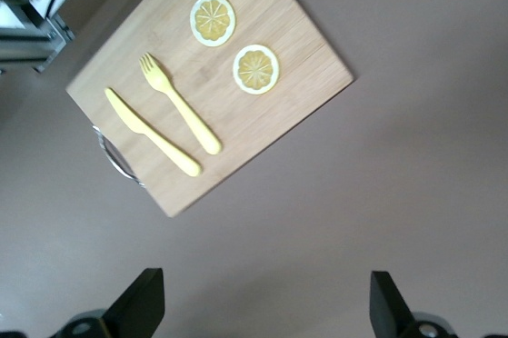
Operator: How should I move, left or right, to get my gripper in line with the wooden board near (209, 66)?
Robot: For the wooden board near (209, 66), it's left.
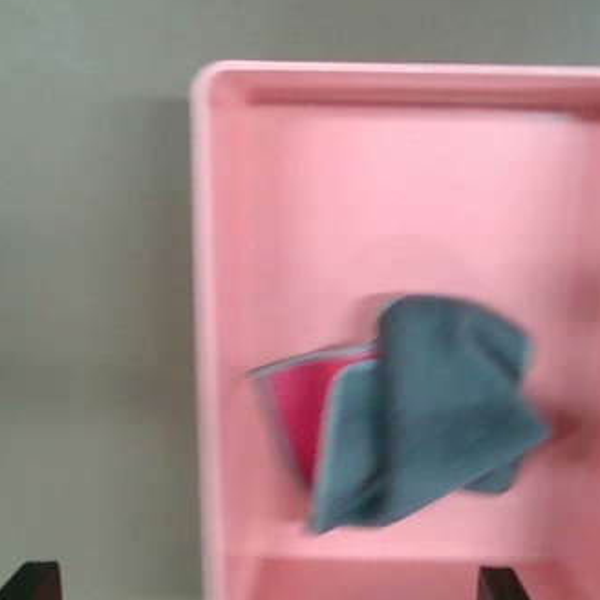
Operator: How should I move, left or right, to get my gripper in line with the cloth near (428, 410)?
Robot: For the cloth near (428, 410), it's right.
